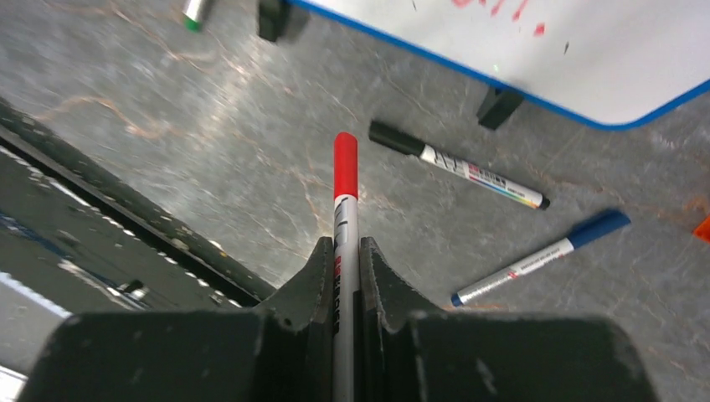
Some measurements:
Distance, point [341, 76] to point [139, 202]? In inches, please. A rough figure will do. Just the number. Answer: 8
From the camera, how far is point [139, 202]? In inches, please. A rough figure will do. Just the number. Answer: 12
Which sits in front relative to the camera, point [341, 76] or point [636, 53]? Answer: point [636, 53]
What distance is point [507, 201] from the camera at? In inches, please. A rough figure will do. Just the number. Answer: 11
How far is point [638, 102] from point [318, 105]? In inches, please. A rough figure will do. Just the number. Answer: 8
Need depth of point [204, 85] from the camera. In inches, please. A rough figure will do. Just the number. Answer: 10
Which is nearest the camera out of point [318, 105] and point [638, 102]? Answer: point [638, 102]
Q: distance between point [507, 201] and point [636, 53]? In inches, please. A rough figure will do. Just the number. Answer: 5
